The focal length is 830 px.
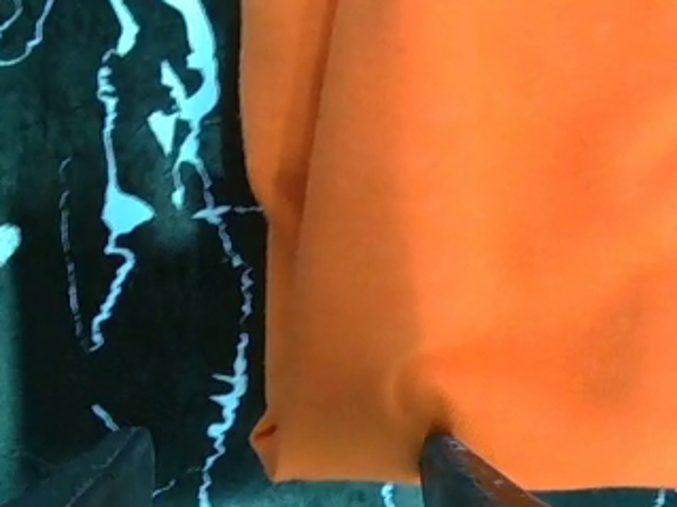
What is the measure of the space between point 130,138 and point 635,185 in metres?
0.088

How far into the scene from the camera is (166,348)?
5.77 inches

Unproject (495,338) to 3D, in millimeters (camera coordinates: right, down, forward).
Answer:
(28, 15, 148)

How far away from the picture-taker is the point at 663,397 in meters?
0.157

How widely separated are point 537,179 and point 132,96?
70 millimetres

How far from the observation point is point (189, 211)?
14.4 centimetres

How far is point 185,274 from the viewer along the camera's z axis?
146mm

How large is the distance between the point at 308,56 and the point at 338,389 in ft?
0.181

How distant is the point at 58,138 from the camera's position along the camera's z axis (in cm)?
13.7

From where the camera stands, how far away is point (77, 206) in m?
0.139

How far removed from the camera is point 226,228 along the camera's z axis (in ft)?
0.481

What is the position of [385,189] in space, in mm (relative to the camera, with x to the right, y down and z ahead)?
(7, -10, 136)

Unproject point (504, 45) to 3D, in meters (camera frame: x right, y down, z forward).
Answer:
(0.027, -0.034, 0.142)

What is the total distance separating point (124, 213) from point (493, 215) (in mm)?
63

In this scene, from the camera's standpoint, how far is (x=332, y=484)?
159 millimetres

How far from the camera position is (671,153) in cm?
15.2

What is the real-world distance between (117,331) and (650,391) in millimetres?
99
